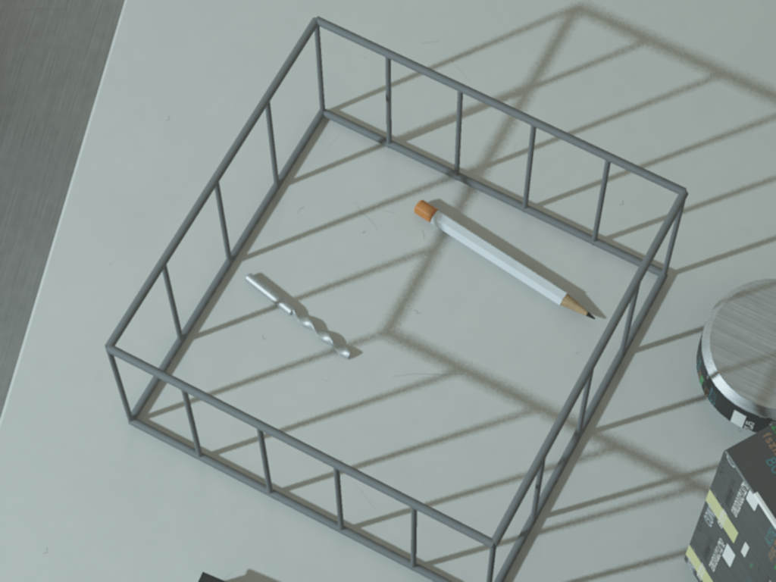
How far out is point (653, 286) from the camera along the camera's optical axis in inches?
52.96

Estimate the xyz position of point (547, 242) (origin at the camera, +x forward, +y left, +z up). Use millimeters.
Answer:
(1362, -94, 29)

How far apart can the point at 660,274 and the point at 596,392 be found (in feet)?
0.274

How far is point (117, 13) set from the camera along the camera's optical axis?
2340mm

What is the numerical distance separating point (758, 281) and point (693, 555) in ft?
0.540

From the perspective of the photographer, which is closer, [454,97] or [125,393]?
[125,393]

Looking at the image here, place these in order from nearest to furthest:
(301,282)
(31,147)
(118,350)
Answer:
(118,350) < (301,282) < (31,147)

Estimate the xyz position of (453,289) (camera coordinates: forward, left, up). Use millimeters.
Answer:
(1350, -38, 1)

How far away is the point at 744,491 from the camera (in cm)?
112.2

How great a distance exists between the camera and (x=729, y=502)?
45.42 inches

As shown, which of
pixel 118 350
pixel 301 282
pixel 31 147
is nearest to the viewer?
pixel 118 350

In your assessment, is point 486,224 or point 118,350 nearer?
point 118,350

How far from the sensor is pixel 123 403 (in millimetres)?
1287

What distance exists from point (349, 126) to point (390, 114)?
0.047 meters

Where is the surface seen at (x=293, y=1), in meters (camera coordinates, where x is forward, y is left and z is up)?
(1.429, 0.058, 0.178)

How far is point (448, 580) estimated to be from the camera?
1.274 m

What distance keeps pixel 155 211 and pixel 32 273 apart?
2.877 feet

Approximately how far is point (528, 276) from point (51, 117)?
104.8cm

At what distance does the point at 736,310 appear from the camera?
1.305 meters

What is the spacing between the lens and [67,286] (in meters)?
1.353

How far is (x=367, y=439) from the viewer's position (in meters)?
1.313

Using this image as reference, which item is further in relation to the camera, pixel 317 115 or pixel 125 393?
pixel 317 115

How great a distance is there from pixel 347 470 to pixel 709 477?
233 millimetres
